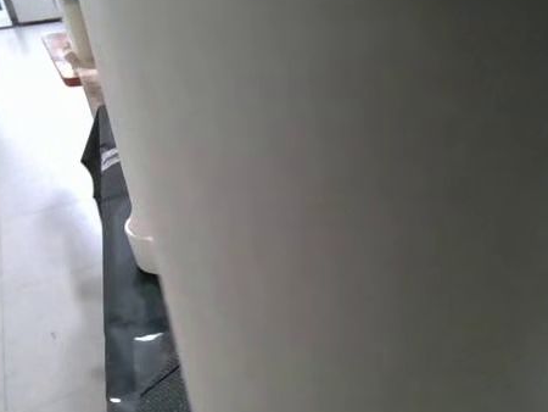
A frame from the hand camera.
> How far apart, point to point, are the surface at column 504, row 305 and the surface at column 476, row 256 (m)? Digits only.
0.006
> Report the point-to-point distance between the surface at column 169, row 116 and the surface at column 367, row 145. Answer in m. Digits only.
0.019
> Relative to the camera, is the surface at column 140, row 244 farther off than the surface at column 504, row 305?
Yes.
